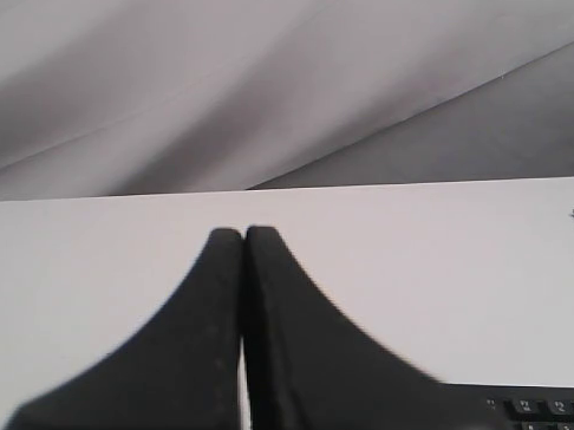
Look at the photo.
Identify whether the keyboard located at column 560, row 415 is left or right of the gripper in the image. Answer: right
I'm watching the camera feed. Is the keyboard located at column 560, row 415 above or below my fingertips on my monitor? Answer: below
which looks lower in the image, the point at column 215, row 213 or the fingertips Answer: the fingertips
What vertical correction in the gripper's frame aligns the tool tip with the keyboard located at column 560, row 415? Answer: 13.5 centimeters down
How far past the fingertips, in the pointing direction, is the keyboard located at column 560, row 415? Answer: roughly 10.0 centimeters
